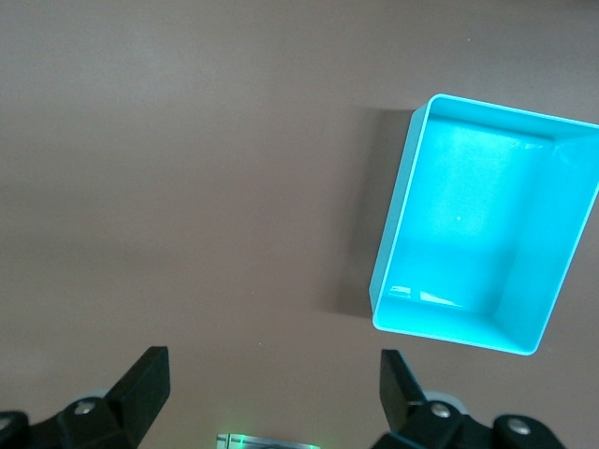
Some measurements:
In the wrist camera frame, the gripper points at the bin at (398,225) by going up.
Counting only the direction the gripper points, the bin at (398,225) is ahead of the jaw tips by 31.6 cm.
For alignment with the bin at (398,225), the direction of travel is right.
